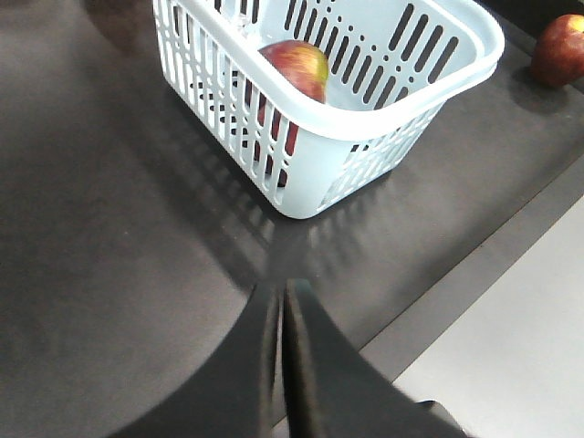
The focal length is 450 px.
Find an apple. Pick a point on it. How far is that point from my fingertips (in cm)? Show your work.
Where the fingertips would meet: at (282, 311), depth ≈ 12.0 cm
Apple: at (557, 66), depth ≈ 53.3 cm
Ahead = object depth - fingertip depth = 53.3 - 12.0 = 41.3 cm
Right of the fingertips ≈ 32.2 cm
Down from the fingertips ≈ -18.6 cm
Distance = sqrt(ahead^2 + right^2 + down^2) = sqrt(41.3^2 + 32.2^2 + (-18.6)^2) = 55.6 cm
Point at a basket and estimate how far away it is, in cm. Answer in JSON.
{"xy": [374, 91], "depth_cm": 45.0}
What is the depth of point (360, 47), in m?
0.442
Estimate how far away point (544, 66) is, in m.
0.545
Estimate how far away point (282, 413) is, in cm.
29.5
